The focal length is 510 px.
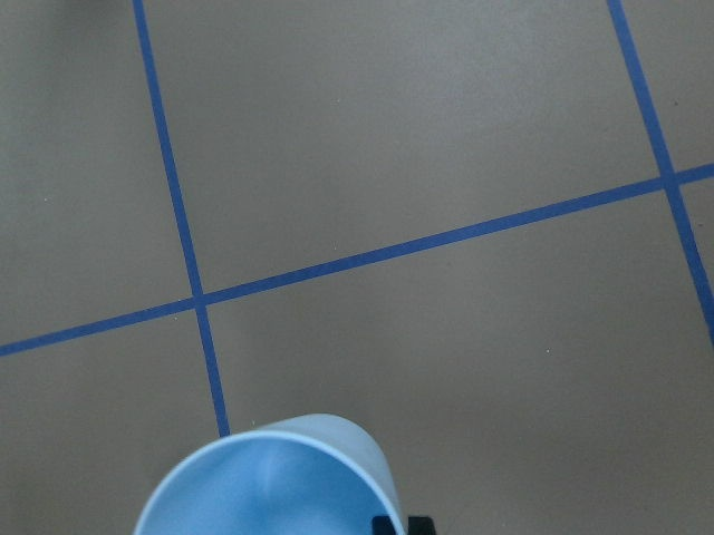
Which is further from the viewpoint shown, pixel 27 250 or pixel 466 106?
pixel 27 250

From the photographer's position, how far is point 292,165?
0.45 metres

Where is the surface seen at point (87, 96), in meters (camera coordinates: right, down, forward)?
(-0.257, -0.162, 0.490)

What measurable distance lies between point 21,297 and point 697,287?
0.58 m

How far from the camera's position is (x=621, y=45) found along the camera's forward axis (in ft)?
1.32

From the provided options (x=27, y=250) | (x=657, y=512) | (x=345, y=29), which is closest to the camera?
(x=657, y=512)

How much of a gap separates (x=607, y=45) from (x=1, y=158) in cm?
55.9

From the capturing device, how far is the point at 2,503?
0.47 meters

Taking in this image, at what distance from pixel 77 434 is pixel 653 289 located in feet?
1.64

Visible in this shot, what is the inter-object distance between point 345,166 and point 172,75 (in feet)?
0.62

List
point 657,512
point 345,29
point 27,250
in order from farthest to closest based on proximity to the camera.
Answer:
point 27,250, point 345,29, point 657,512

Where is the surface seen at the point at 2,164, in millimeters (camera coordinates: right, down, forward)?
(-347, -99, 502)

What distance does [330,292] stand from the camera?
432 mm

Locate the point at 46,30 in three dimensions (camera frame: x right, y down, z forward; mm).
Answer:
(-306, -232, 504)

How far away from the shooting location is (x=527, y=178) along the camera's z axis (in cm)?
40.9

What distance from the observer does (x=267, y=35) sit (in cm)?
46.0

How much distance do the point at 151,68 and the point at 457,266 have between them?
33.6 centimetres

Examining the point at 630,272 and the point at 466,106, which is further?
the point at 466,106

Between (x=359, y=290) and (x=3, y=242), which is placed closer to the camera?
(x=359, y=290)

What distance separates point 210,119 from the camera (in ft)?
1.52

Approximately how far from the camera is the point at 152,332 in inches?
18.06

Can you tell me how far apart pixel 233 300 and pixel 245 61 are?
0.21 metres

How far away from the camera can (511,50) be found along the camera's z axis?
41.9cm
